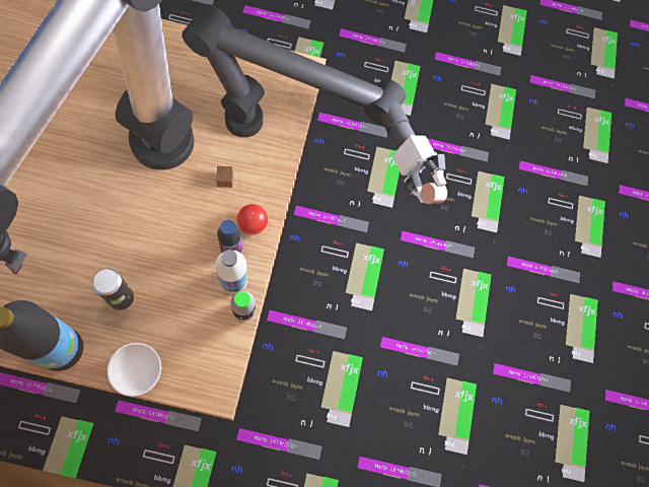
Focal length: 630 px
| the can at (x=113, y=288) to the bottle at (x=229, y=236) straight line | 0.24 meters |
| camera-to-bottle at (x=229, y=236) distance | 1.25 meters |
| pixel (x=517, y=307) compared to the can at (x=113, y=288), nearer | The can at (x=113, y=288) |
| closer: pixel (x=14, y=391) or the bowl at (x=134, y=369) | The bowl at (x=134, y=369) |
| farther of pixel (x=401, y=159) and pixel (x=550, y=481) | Pixel (x=550, y=481) |
| pixel (x=270, y=290) depth | 2.03 meters |
| farther object (pixel (x=443, y=229) | pixel (x=438, y=165)) | Pixel (x=443, y=229) |
